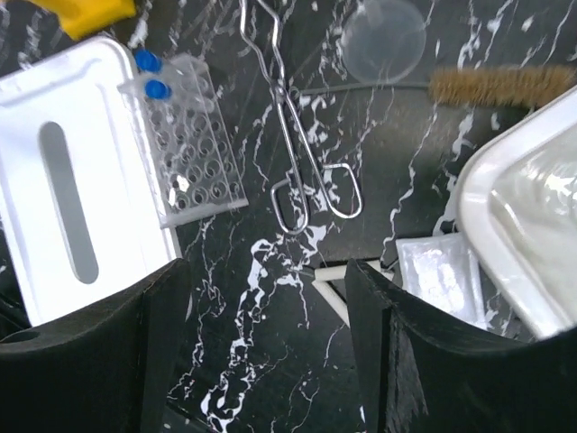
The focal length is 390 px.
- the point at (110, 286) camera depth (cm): 40.1
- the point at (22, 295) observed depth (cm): 43.5
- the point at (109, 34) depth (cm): 37.6
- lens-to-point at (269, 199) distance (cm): 34.9
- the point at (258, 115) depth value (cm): 34.2
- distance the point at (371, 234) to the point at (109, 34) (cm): 31.2
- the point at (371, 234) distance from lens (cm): 32.6
